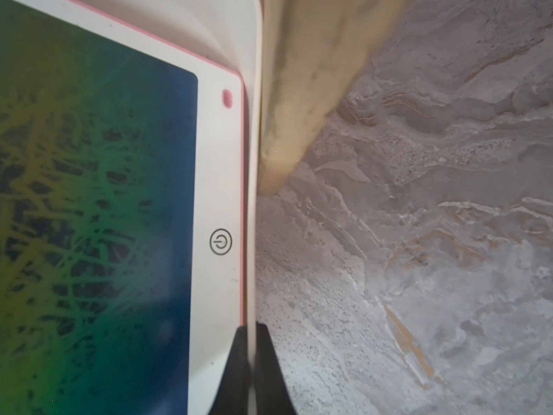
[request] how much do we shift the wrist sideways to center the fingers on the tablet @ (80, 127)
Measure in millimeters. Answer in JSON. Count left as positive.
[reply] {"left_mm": 66}
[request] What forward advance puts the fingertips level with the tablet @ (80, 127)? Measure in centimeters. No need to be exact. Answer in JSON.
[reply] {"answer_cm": 3}
